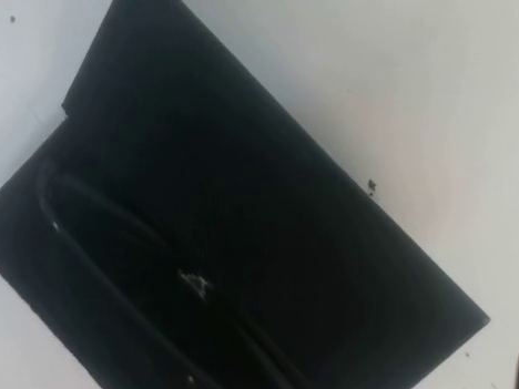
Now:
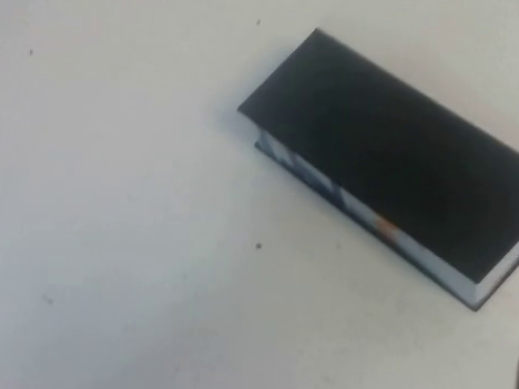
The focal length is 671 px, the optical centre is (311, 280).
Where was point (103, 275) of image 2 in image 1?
out of view
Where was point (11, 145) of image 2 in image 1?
out of view
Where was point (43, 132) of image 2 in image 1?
out of view
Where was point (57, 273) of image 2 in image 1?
out of view
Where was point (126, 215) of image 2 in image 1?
out of view
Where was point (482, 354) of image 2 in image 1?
out of view
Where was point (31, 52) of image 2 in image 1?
out of view
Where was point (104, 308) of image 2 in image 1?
out of view
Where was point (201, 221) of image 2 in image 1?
out of view
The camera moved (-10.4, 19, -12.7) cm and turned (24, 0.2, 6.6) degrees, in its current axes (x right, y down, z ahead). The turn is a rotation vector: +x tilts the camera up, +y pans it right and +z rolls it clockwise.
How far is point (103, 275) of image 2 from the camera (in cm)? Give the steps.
Match in image 1: out of view, so can't triangulate
Depth ~ 41.6 cm
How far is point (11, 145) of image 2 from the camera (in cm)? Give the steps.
Match in image 1: out of view, so can't triangulate
Depth ~ 48.5 cm
